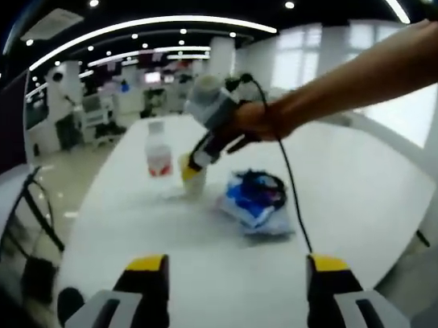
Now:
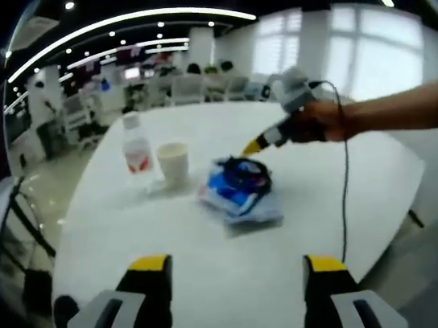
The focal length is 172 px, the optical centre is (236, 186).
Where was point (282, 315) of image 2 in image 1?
[287, 325]
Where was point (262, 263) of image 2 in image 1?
[273, 273]
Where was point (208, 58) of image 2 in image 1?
[228, 68]
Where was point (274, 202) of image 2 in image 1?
[287, 216]
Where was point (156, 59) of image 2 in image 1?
[177, 66]
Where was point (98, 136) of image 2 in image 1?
[115, 136]
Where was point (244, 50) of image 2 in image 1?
[263, 63]
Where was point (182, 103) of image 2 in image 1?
hidden
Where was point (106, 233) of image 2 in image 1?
[120, 232]
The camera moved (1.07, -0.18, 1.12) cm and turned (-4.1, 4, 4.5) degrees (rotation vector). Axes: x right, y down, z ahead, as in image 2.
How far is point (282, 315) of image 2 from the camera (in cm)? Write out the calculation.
Same point in image 1: (287, 325)
Lens distortion: too large to triangulate
Depth: about 17.8 cm
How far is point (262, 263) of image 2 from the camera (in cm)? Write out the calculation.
Same point in image 1: (273, 273)
Lens distortion: too large to triangulate
Depth: about 24.5 cm
